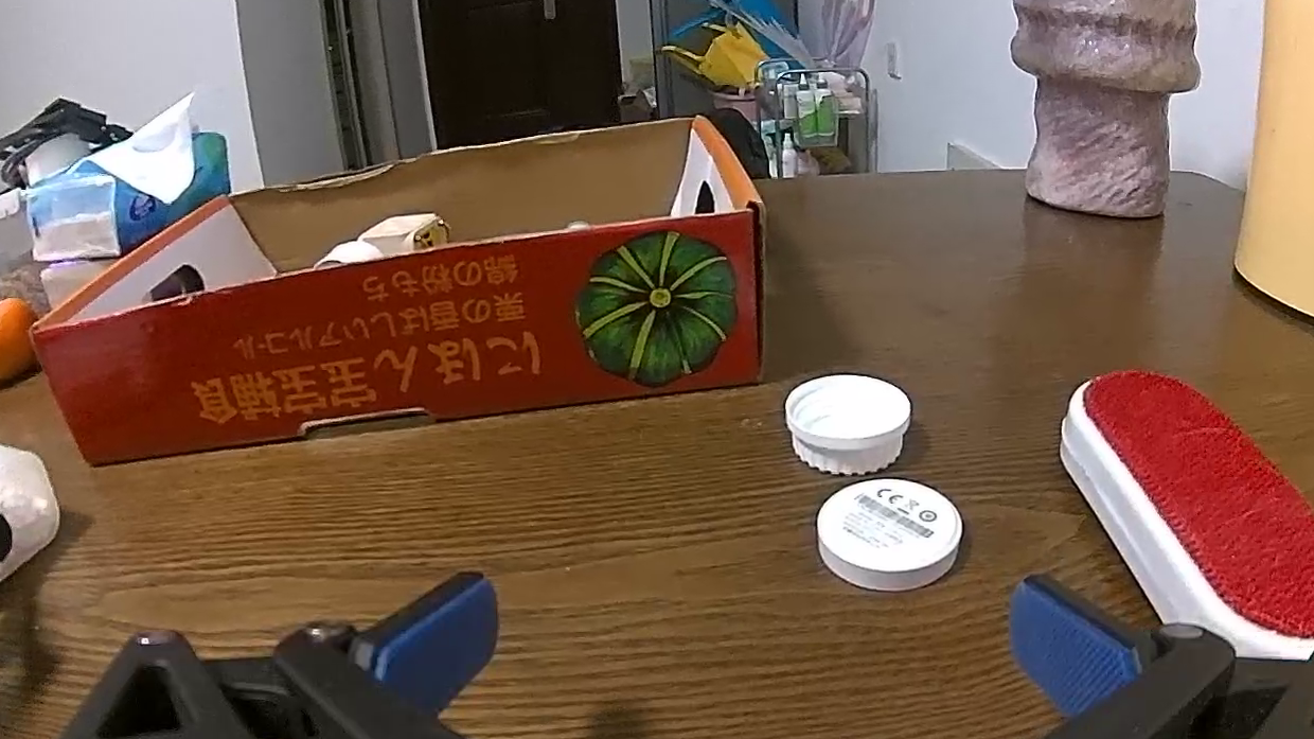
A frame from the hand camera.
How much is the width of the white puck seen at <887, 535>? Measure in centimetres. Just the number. 4.0
